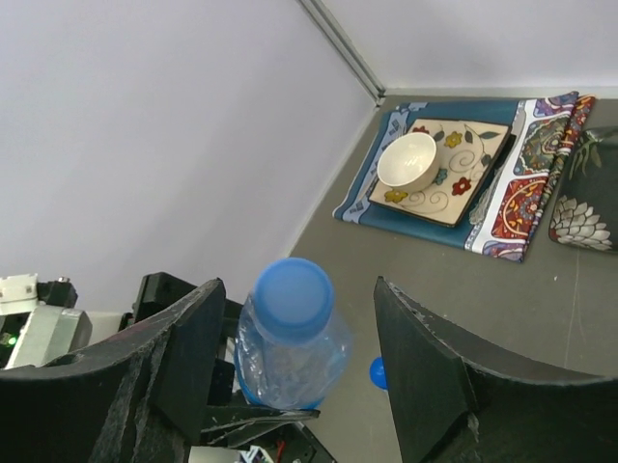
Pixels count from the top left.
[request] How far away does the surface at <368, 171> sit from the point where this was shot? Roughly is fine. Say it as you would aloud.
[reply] Thirty-three inches
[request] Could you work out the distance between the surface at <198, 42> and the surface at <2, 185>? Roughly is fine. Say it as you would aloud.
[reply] Sixteen inches
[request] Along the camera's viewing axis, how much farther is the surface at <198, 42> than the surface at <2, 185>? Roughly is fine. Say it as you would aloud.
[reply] Four inches
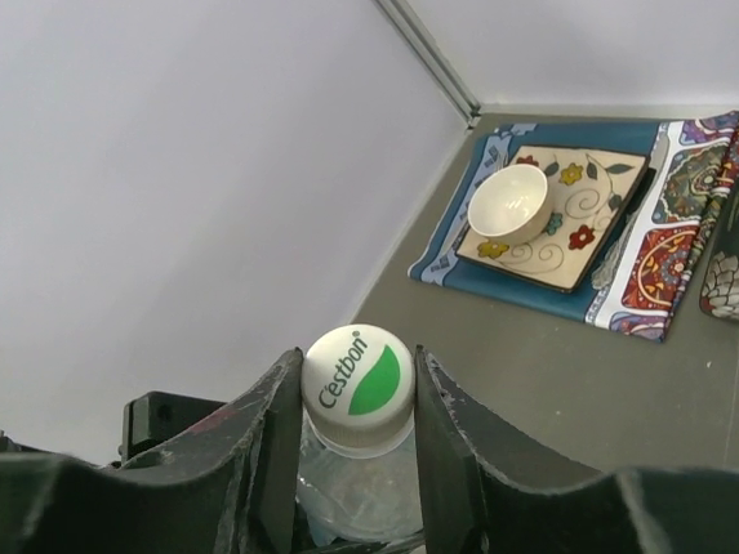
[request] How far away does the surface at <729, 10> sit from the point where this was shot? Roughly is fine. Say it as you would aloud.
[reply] Twenty-one inches
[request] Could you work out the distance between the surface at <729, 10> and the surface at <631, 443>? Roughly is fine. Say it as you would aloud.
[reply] Nineteen inches
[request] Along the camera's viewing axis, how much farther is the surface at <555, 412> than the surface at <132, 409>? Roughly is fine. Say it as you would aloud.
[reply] Fourteen inches
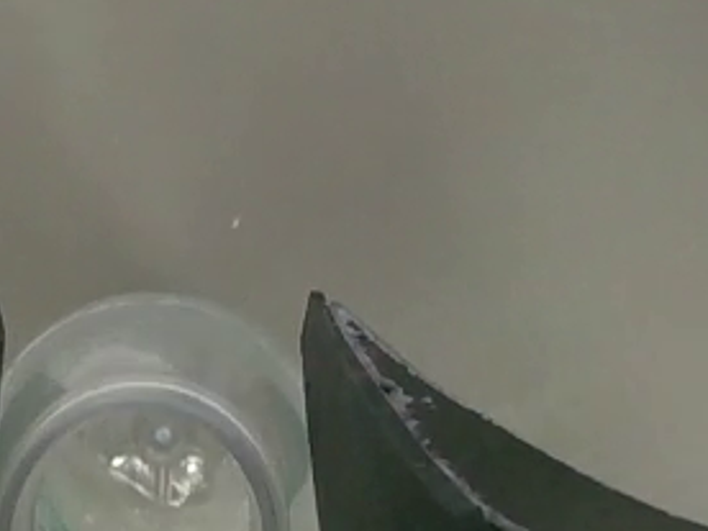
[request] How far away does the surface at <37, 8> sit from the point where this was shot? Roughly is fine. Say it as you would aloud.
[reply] Thirteen inches
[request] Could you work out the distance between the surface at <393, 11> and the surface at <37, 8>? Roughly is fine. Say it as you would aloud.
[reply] Five inches
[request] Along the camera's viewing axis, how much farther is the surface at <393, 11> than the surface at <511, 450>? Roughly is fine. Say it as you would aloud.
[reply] Ten inches
